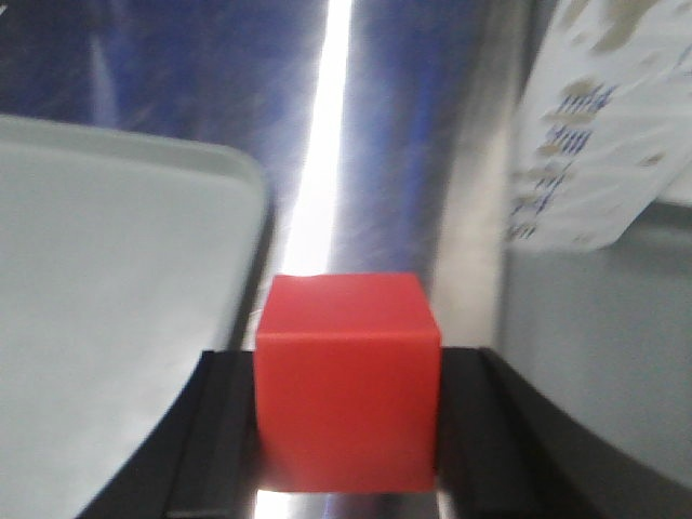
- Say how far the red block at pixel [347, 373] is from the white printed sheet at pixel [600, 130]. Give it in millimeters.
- About 803mm apart.
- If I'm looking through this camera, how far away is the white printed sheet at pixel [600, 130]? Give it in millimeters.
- That's 787mm.
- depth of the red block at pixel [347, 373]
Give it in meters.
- I'd estimate 0.100m.
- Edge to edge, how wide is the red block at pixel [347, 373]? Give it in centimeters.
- Around 3.5cm across.
